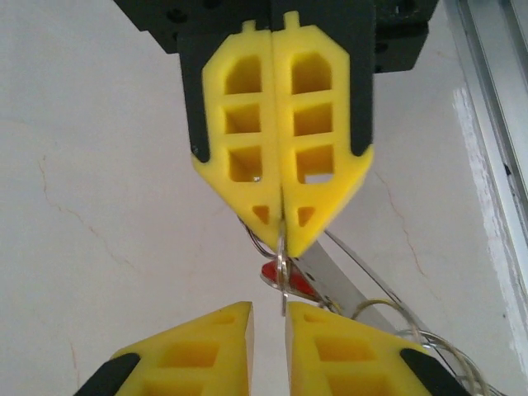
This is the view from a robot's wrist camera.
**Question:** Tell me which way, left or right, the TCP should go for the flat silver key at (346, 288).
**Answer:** Relative to my fingers, the flat silver key at (346, 288) is on my right.

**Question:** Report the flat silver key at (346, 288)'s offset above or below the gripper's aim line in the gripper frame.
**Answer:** In the end effector's frame, the vertical correction needed to align with the flat silver key at (346, 288) is 11.4 cm down.

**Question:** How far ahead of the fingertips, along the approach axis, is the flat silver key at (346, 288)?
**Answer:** Depth-wise, along the approach, the flat silver key at (346, 288) lies in front of the fingers by 14.3 cm.

